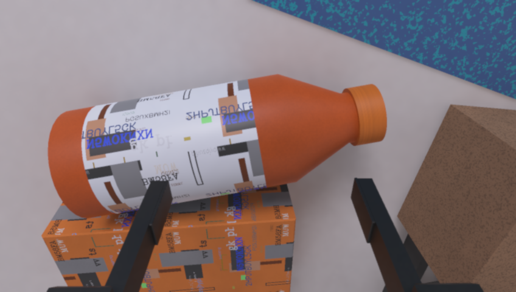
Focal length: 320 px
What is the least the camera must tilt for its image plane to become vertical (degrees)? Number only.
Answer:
58
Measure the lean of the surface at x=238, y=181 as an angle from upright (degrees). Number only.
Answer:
74
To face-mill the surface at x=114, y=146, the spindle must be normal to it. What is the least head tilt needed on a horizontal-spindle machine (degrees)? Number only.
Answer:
50
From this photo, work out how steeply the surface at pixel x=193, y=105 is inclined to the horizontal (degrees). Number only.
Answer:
69
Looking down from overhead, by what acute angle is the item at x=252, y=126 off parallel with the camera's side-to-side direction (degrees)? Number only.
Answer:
9
